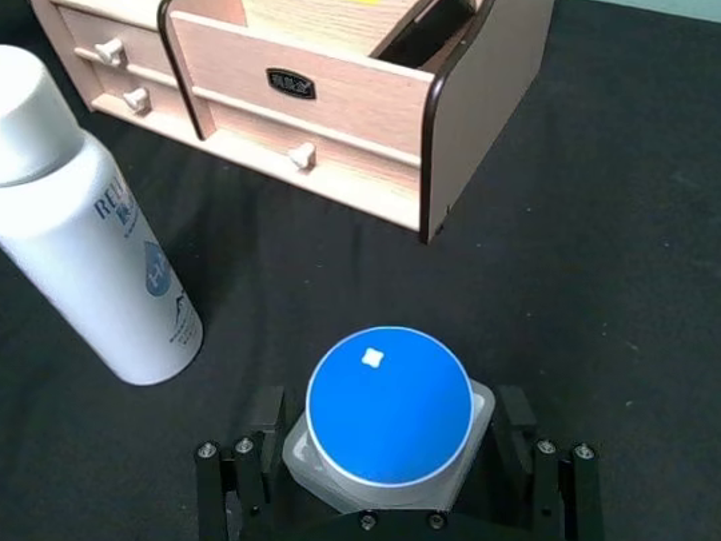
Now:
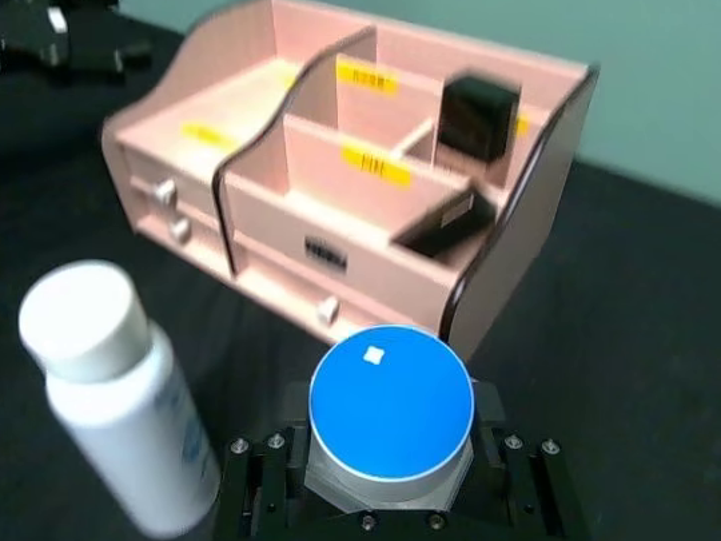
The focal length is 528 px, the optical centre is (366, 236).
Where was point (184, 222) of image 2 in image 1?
[141, 90]
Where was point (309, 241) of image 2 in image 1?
[272, 74]
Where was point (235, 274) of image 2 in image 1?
[202, 137]
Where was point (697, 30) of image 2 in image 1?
out of view
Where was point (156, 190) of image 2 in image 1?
[102, 51]
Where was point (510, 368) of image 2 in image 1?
[504, 197]
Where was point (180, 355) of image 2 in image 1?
[151, 220]
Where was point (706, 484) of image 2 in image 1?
[718, 283]
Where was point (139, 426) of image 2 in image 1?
[83, 238]
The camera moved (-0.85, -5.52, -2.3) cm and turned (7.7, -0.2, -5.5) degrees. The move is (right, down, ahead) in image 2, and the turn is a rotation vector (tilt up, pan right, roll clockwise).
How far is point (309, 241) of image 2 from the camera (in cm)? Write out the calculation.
Match in image 1: (272, 74)
Lens distortion: small
Corrected for the turn = (272, 74) rotated by (-7.7, 0.2, 5.5) degrees = (289, 141)
Shift in y = 141 − 241 = -100 px
Pixels from centre = 141 − 236 = -95 px
Depth = (focal length × move down − pixels from centre × move ahead) / shift = (528 × (-5.52) − (-95) × (-2.3)) / (-100) = (-2914.56 − 218.5) / (-100) = -3133.06 / (-100) = 31.3 cm
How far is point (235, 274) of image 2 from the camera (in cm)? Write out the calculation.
Match in image 1: (202, 137)
Lens distortion: small
Corrected for the turn = (202, 137) rotated by (-7.7, 0.2, 5.5) degrees = (214, 194)
Shift in y = 194 − 274 = -80 px
Pixels from centre = 194 − 236 = -42 px
Depth = (focal length × move down − pixels from centre × move ahead) / shift = (528 × (-5.52) − (-42) × (-2.3)) / (-80) = (-2914.56 − 96.6) / (-80) = -3011.16 / (-80) = 37.6 cm
